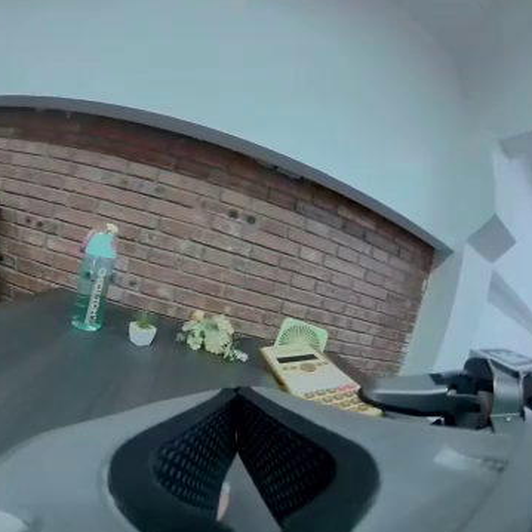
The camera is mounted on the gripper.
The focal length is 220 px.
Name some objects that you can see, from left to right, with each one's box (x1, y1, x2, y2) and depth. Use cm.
- teal water bottle: [71, 224, 119, 330], 48.6 cm
- small potted plant: [129, 311, 157, 347], 53.3 cm
- white flower bunch: [176, 311, 247, 362], 62.9 cm
- green plastic fan: [274, 317, 327, 353], 62.7 cm

